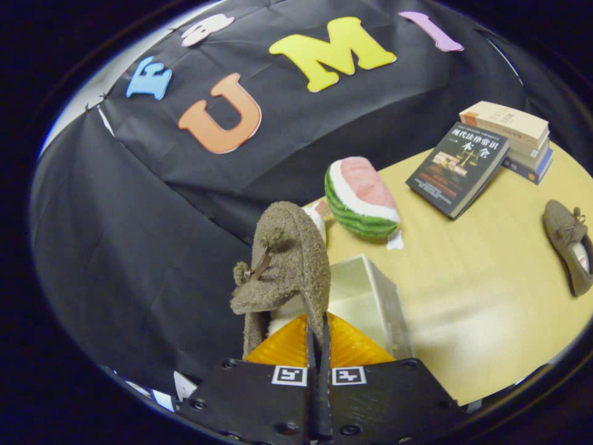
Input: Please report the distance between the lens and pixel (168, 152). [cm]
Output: 70.8 cm
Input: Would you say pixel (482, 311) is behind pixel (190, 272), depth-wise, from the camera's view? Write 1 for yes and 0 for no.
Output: 0
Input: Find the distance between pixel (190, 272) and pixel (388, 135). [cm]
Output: 100.6 cm
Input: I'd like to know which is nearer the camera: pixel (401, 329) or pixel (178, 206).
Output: pixel (401, 329)
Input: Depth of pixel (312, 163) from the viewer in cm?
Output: 70.4 cm
